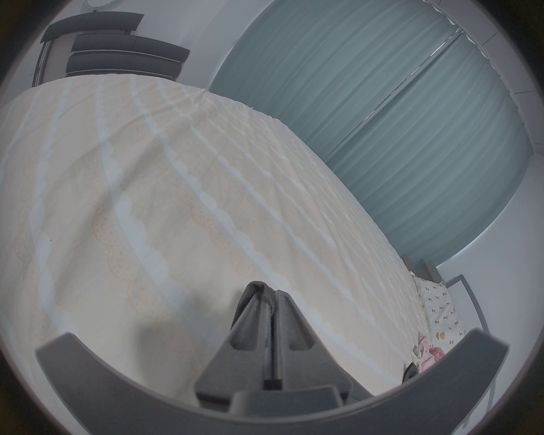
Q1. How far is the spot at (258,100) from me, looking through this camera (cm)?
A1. 126.0 centimetres

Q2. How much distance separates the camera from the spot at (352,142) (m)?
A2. 1.055 metres

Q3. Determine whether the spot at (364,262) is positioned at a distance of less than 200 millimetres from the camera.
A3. No

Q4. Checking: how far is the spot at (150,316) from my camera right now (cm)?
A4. 6.3 centimetres

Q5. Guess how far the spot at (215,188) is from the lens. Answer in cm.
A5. 16.5 centimetres

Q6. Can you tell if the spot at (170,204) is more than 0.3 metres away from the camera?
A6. No

